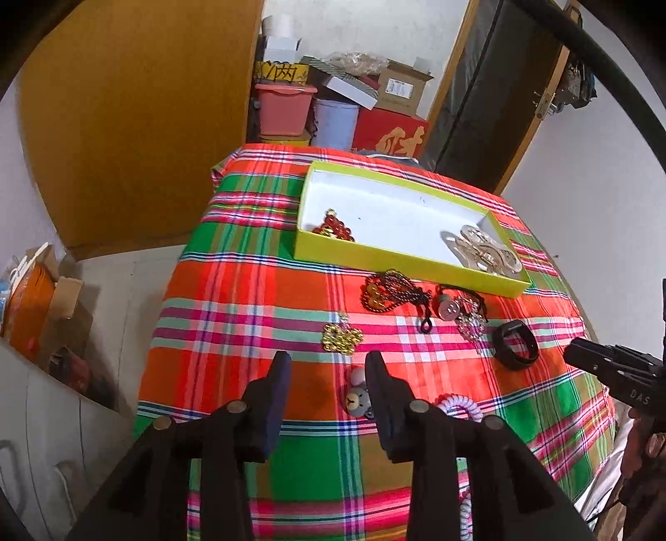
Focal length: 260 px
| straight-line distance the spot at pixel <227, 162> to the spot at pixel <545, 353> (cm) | 57.4 |
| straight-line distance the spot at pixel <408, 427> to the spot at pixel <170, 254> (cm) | 97.9 |
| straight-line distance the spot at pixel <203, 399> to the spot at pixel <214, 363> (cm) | 2.7 |
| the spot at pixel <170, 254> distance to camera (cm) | 81.0 |
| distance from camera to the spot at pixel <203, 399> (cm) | 14.0 |
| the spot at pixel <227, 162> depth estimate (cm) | 39.8 |
